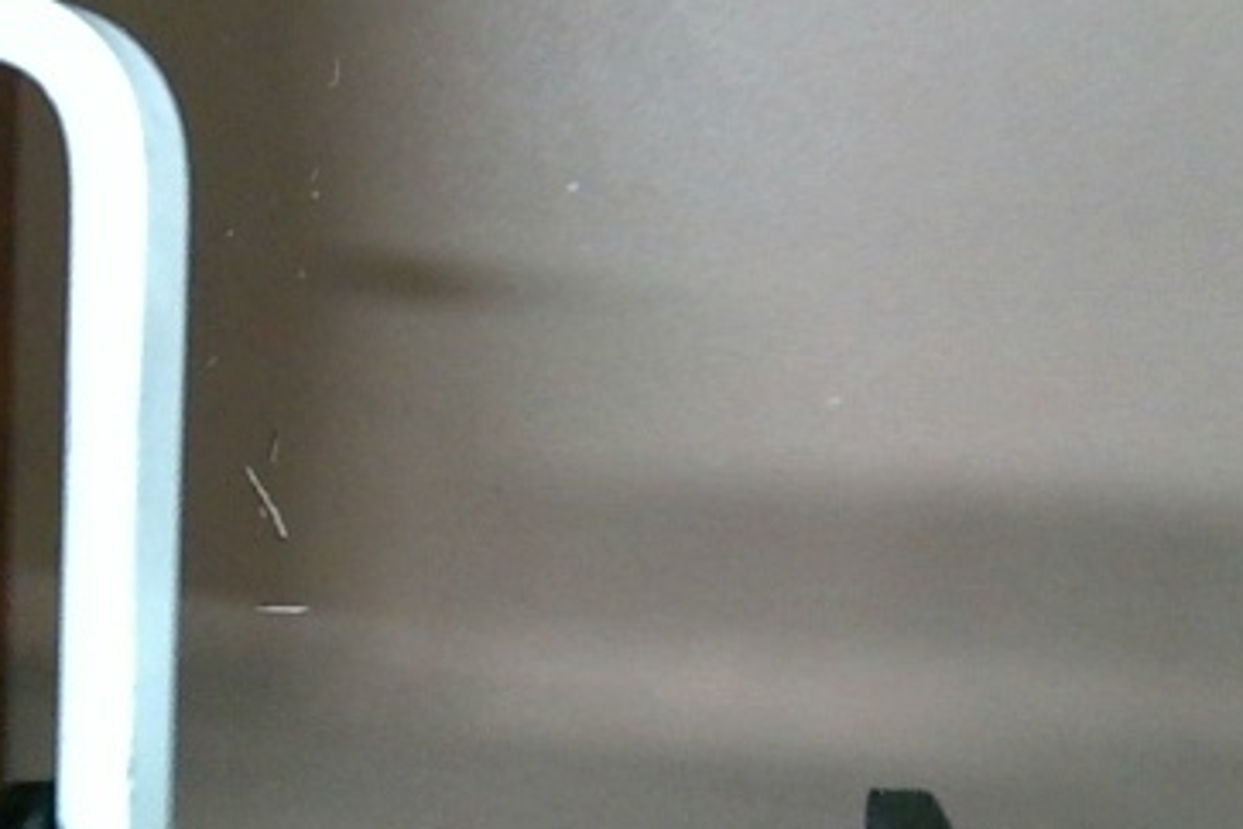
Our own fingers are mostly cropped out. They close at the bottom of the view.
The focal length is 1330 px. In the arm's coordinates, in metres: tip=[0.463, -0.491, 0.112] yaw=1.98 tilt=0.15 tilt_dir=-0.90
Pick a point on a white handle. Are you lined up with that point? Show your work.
White handle: pixel (114, 104)
Spot straight below the gripper: (591, 544)
Offset right in the image ≈ -0.028 m
Offset up in the image ≈ 0.087 m
Image right, in the arm's axes = (cos(yaw), sin(yaw)) = (cos(1.98), sin(1.98)) = (-0.398, 0.917)
Image up, in the arm's axes = (-sin(yaw), cos(yaw)) = (-0.917, -0.398)
Move = offset right · image right + offset up · image up = -0.028 · (-0.398, 0.917) + 0.087 · (-0.917, -0.398) = (-0.069, -0.060) m
Goal = tip + move = (0.463, -0.491) + (-0.069, -0.060) = (0.394, -0.551) m
Length of the move = √((-0.069)² + (-0.060)²) = 0.091 m
Lined up (within 0.02 m)? 0.091 ≥ 0.02, so no
